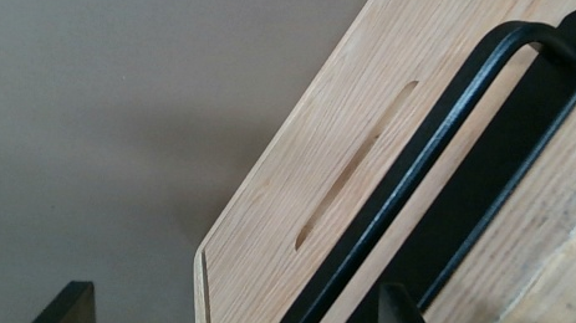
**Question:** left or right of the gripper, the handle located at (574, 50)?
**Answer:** Right.

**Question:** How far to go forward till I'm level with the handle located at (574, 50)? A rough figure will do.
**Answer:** Around 2 cm.

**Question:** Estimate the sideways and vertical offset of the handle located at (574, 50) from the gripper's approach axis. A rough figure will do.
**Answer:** 12 cm right and 7 cm up.

